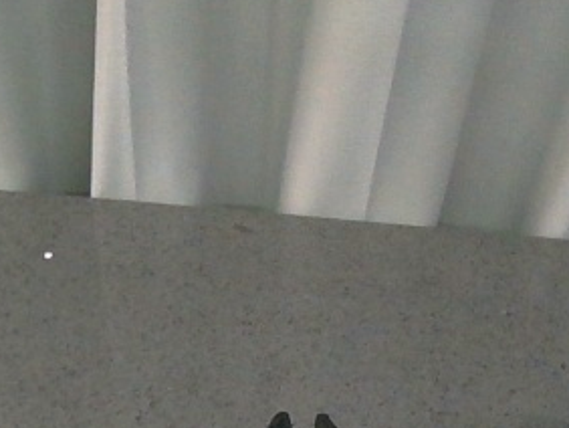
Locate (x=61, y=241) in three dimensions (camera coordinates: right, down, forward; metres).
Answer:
(-0.161, 0.020, 0.571)

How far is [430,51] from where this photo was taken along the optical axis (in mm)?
543

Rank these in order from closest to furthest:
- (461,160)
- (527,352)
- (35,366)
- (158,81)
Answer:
(35,366) < (527,352) < (158,81) < (461,160)

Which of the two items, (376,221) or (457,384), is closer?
(457,384)

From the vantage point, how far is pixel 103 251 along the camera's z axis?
0.563 m

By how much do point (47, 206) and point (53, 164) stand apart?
0.048 meters

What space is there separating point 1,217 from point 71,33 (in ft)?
0.476

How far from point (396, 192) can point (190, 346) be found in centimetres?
21.1

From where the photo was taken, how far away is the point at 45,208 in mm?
609

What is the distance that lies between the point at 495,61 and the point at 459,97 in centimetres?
3.5

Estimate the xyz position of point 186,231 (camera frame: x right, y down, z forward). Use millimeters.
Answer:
(-73, 13, 597)

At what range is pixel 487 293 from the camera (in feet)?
1.825

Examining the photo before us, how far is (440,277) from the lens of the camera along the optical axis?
22.41 inches

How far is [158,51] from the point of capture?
0.543 m

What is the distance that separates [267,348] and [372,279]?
0.355 feet

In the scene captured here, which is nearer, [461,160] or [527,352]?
[527,352]

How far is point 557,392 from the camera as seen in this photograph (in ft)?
1.548

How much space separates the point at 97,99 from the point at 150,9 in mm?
82

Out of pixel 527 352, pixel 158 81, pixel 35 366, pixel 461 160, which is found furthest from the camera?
pixel 461 160

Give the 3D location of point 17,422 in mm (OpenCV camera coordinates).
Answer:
(-142, 111, 412)

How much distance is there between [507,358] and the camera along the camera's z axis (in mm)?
496

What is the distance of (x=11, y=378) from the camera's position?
1.449 ft

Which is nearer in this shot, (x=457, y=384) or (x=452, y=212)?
(x=457, y=384)
